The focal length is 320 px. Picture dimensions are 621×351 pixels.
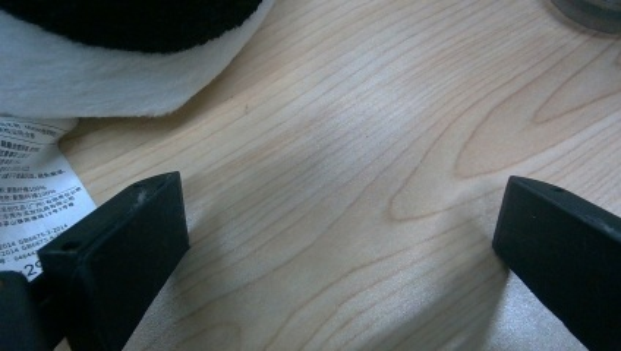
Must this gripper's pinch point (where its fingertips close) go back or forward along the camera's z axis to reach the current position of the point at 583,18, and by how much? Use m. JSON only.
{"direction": "forward", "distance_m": 0.023}

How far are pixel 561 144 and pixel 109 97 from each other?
14.3 centimetres

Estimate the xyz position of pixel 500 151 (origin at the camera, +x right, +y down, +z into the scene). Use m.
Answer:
(0.066, -0.009, 0.110)

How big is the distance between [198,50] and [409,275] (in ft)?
0.279

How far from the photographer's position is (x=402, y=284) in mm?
92

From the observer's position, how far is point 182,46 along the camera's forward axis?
7.6cm

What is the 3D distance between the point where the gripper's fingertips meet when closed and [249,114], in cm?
4.3

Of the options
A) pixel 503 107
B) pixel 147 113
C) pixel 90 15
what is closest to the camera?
pixel 90 15

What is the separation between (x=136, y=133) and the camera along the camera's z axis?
0.112 metres

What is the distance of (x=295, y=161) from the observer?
4.25 inches

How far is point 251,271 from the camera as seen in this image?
0.093 meters

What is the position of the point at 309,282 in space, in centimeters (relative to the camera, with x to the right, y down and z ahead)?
(0.0, 3.1, 9.2)

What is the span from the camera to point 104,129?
0.113m

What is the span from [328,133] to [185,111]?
0.053 meters

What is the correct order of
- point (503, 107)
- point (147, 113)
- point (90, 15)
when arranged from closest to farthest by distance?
1. point (90, 15)
2. point (147, 113)
3. point (503, 107)

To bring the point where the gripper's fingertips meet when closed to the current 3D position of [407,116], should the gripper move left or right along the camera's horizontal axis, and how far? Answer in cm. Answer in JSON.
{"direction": "right", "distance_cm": 2.6}

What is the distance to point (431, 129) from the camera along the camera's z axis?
0.114 m

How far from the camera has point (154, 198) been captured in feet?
0.239

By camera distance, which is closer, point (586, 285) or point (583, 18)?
point (586, 285)

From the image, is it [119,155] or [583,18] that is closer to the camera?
[119,155]

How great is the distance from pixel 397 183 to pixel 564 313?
0.053 m

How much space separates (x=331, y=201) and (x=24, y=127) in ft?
0.295

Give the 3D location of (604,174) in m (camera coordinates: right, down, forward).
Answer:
(0.099, 0.000, 0.107)

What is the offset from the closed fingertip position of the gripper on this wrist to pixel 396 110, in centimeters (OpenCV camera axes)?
(2.2, -3.2, 0.3)

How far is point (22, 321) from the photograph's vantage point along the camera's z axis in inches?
1.74

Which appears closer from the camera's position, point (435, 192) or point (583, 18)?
point (435, 192)

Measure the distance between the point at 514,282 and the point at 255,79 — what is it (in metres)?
0.110
